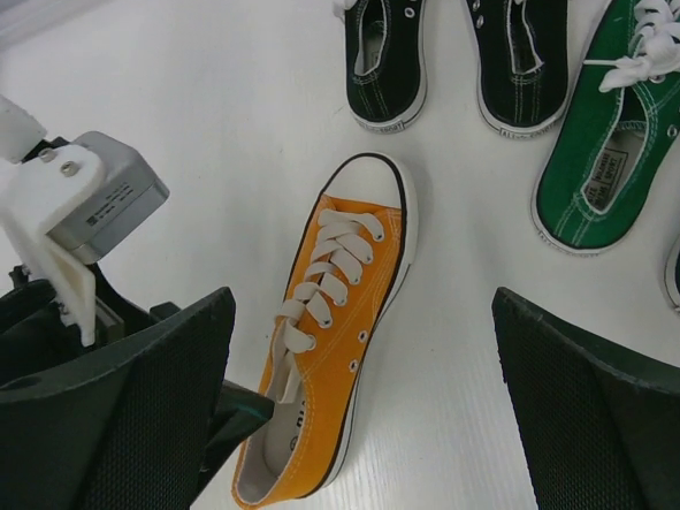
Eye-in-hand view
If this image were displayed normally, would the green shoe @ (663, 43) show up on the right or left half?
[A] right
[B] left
[A]
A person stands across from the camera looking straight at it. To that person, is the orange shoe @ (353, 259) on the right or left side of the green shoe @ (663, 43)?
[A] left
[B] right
[B]
